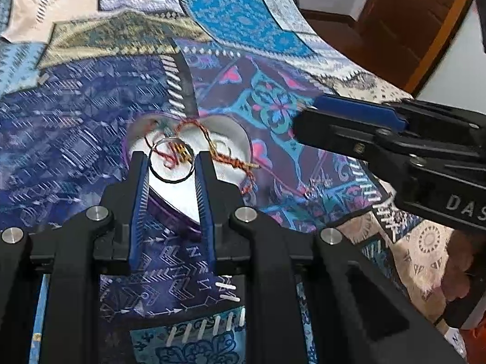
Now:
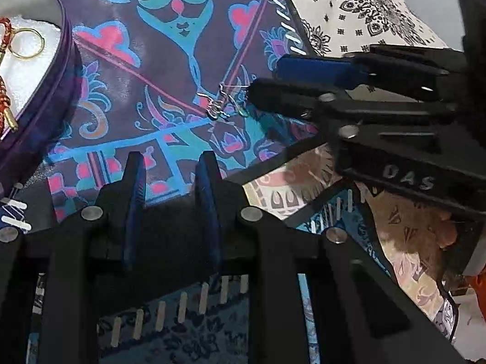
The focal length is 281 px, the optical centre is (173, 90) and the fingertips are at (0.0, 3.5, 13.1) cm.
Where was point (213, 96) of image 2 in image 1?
[307, 186]
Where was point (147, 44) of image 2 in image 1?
[275, 154]
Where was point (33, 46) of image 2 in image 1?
[224, 153]
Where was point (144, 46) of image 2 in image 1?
[274, 156]
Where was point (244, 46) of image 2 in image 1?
[323, 157]
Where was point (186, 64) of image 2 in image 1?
[294, 167]
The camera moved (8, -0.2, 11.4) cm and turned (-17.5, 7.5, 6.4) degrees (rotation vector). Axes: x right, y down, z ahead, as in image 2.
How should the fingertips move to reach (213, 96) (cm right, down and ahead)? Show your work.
In image 1: (307, 186)
Lens distortion: too large to triangulate
Estimated depth ≈ 16.1 cm
Right of the camera = (x − centre x) × depth ÷ focal length = (213 − 173) × 16.1 ÷ 281 = 2.3 cm
Down from the camera = (y − centre y) × depth ÷ focal length = (96 − 90) × 16.1 ÷ 281 = 0.3 cm
Offset = (right, down, depth) − fingertips = (2.3, 0.3, 16.1) − (0.0, 3.5, 13.1) = (2.3, -3.2, 3.0) cm
If I closed now, would that point be between the fingertips? no
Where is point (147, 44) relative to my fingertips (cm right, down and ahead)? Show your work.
In image 1: (275, 154)
Lens distortion: too large to triangulate
Estimated depth ≈ 15.6 cm
Right of the camera = (x − centre x) × depth ÷ focal length = (147 − 173) × 15.6 ÷ 281 = -1.4 cm
Down from the camera = (y − centre y) × depth ÷ focal length = (44 − 90) × 15.6 ÷ 281 = -2.6 cm
Offset = (right, down, depth) − fingertips = (-1.4, -2.6, 15.6) − (0.0, 3.5, 13.1) = (-1.4, -6.1, 2.5) cm
If I closed now, would that point be between the fingertips? no
